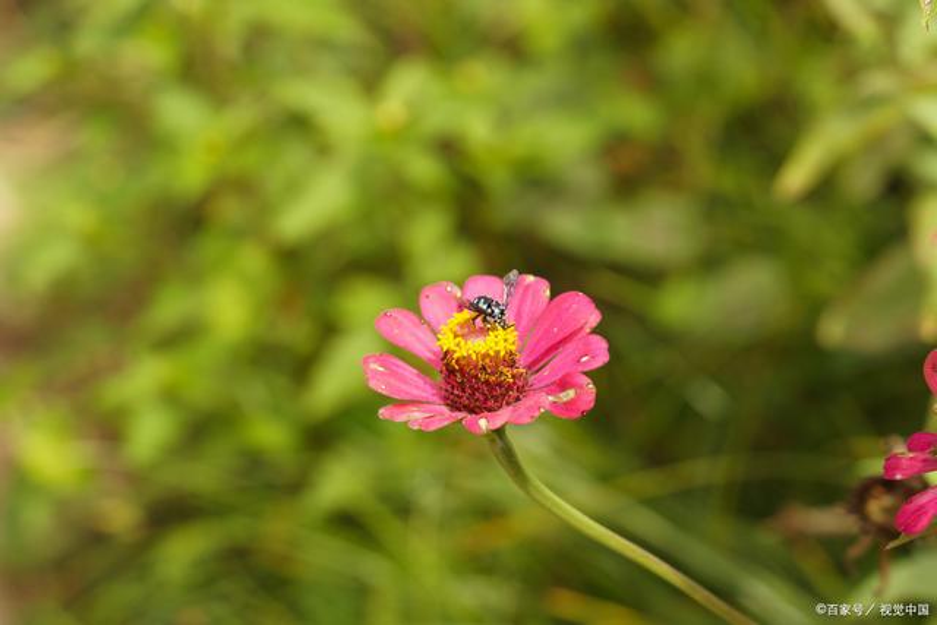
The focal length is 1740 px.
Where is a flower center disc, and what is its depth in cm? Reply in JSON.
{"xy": [479, 365], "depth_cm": 38.4}
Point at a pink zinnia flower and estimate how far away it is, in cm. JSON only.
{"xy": [489, 356], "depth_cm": 38.5}
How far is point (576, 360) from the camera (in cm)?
36.9
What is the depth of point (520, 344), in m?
0.40
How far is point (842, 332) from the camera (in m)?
0.54
